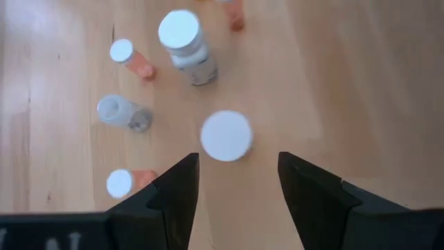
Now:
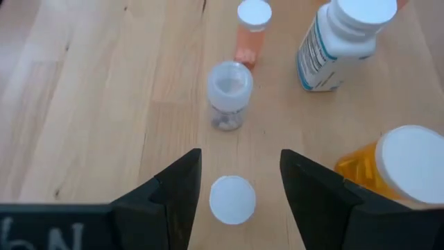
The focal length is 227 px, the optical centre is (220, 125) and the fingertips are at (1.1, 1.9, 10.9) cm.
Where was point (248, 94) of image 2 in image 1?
[126, 112]
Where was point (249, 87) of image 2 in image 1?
[124, 108]
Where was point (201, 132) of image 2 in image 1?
[126, 137]
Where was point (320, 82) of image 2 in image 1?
[193, 80]
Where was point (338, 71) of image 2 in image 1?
[196, 73]
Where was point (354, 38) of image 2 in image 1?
[186, 54]
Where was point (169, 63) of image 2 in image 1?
[96, 91]
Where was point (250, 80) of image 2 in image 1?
[125, 102]
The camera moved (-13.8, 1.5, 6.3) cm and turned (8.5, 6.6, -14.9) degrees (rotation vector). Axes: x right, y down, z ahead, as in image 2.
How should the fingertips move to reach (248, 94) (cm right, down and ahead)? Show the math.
Match in image 1: (126, 112)
Lens distortion: small
With the camera's turn undone = (126, 112) rotated by (-8.5, -6.6, 14.9) degrees = (97, 117)
Shift in x = 97 - 248 = -151 px
Pixels from centre = 97 - 220 = -123 px
Depth = (focal length * move right - pixels from centre * move ahead) / shift = (227 * (-13.8) - (-123) * 6.3) / (-151) = (-3132.6 - (-774.9)) / (-151) = -2357.7 / (-151) = 15.6 cm
Right of the camera = (x - centre x) * depth / focal length = (248 - 220) * 15.6 / 227 = 1.9 cm
Down from the camera = (y - centre y) * depth / focal length = (94 - 125) * 15.6 / 227 = -2.1 cm
From the fingertips = (right, down, depth) - fingertips = (1.9, -2.1, 15.6) - (1.1, 1.9, 10.9) = (0.8, -4.0, 4.7) cm
Between the fingers? no
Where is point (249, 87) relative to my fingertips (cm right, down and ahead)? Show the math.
Match in image 1: (124, 108)
Lens distortion: small
With the camera's turn undone = (124, 108) rotated by (-8.5, -6.6, 14.9) degrees = (96, 113)
Shift in x = 96 - 249 = -153 px
Pixels from centre = 96 - 220 = -124 px
Depth = (focal length * move right - pixels from centre * move ahead) / shift = (227 * (-13.8) - (-124) * 6.3) / (-153) = (-3132.6 - (-781.2)) / (-153) = -2351.4 / (-153) = 15.4 cm
Right of the camera = (x - centre x) * depth / focal length = (249 - 220) * 15.4 / 227 = 2.0 cm
Down from the camera = (y - centre y) * depth / focal length = (87 - 125) * 15.4 / 227 = -2.6 cm
From the fingertips = (right, down, depth) - fingertips = (2.0, -2.6, 15.4) - (1.1, 1.9, 10.9) = (0.9, -4.5, 4.5) cm
Between the fingers? no
